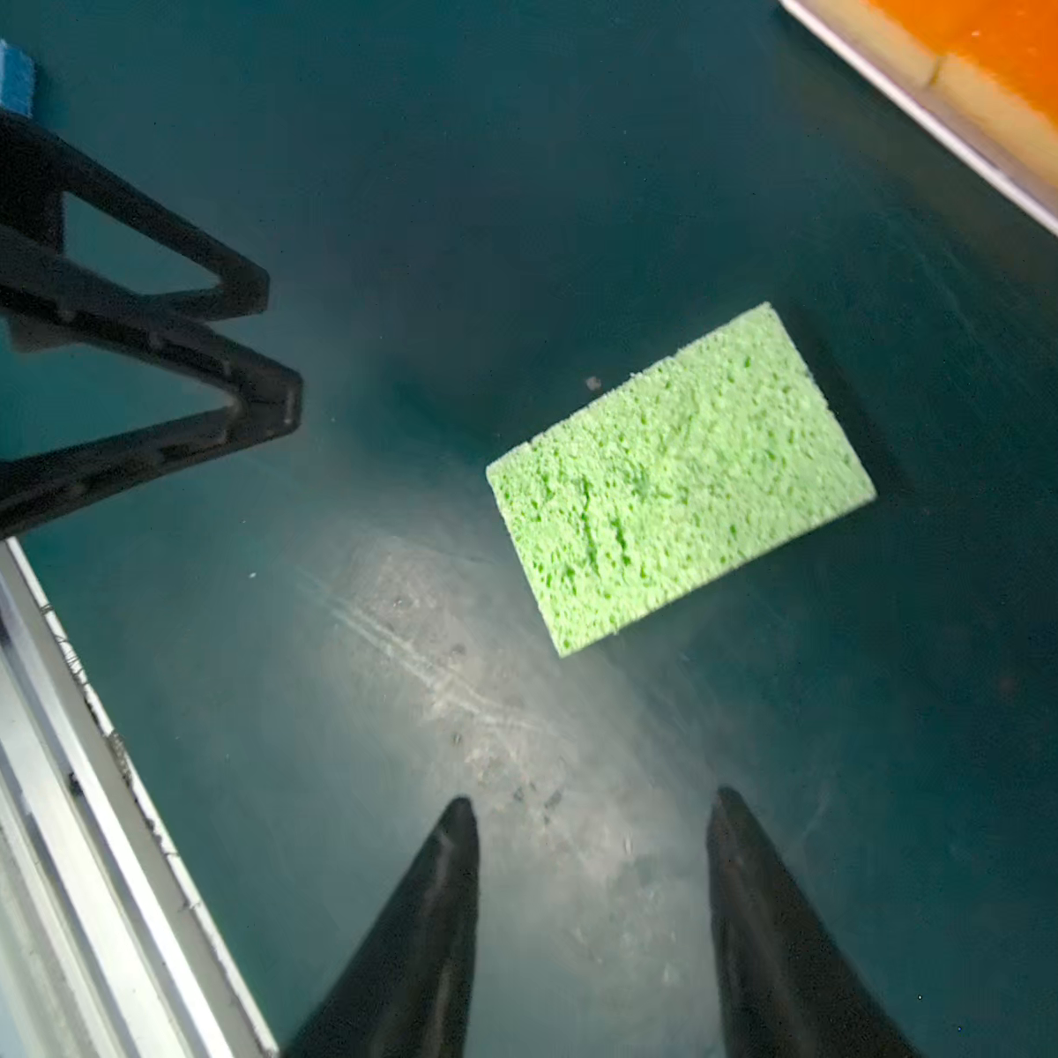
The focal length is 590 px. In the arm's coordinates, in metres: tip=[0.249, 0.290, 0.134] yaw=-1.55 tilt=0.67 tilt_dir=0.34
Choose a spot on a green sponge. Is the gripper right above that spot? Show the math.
Green sponge: pixel (709, 460)
Where the gripper would land: (659, 696)
Offset right in the picture ≈ 0.022 m
Offset up in the picture ≈ 0.076 m
Picture right, in the arm's axes = (cos(yaw), sin(yaw)) = (cos(-1.55), sin(-1.55)) = (0.021, -1.000)
Picture up, in the arm's axes = (-sin(yaw), cos(yaw)) = (1.000, 0.021)
Move = offset right · picture right + offset up · picture up = 0.022 · (0.021, -1.000) + 0.076 · (1.000, 0.021) = (0.076, -0.020) m
Target = tip + move = (0.249, 0.290) + (0.076, -0.020) = (0.325, 0.270) m
Distance to move = √(0.076² + (-0.020)²) = 0.079 m
Lined up (within 0.02 m)? 0.079 ≥ 0.02, so no
